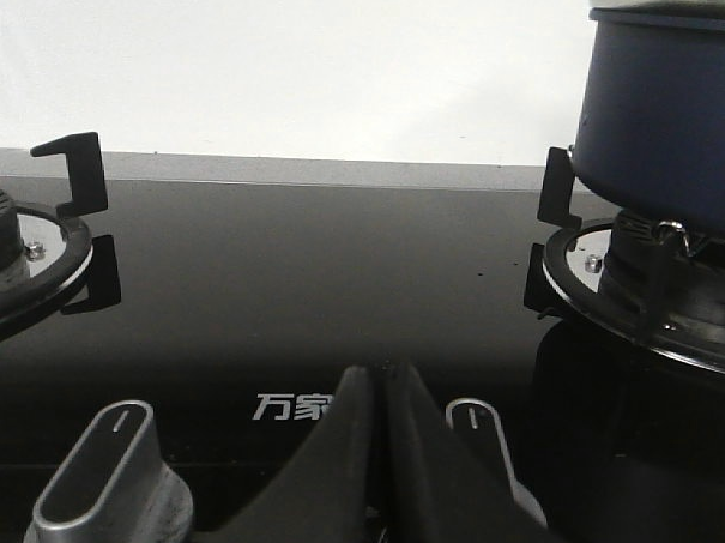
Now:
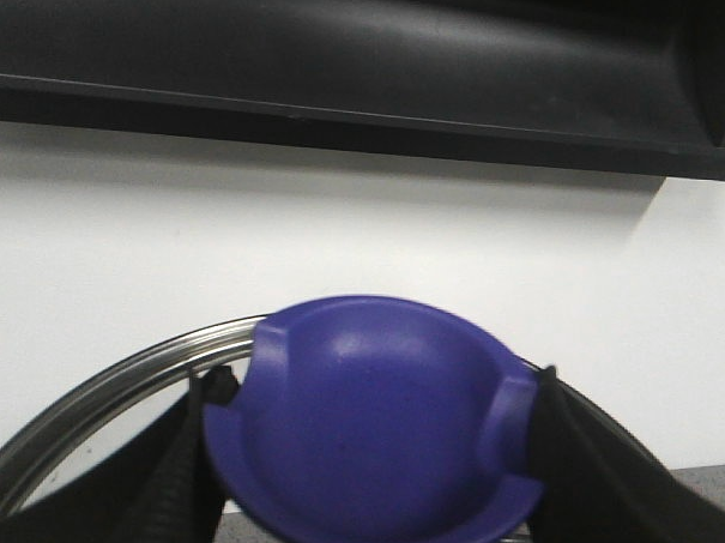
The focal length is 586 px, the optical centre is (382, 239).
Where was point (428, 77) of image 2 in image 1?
out of view
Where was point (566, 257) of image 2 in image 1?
out of view
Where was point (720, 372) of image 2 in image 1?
out of view
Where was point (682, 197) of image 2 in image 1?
out of view
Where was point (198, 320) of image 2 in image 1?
out of view
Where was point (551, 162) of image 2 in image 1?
out of view
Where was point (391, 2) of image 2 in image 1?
out of view
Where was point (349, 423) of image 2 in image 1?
out of view
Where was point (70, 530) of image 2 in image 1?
on the gripper
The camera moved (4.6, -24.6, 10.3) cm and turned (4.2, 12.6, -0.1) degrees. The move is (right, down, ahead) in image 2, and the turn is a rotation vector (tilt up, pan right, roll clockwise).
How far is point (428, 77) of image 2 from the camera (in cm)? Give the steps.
In image 1: out of view, so can't triangulate
Depth by eye ~ 34.6 cm
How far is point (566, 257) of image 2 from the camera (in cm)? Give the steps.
In image 1: out of view, so can't triangulate
Depth by eye ~ 47.2 cm
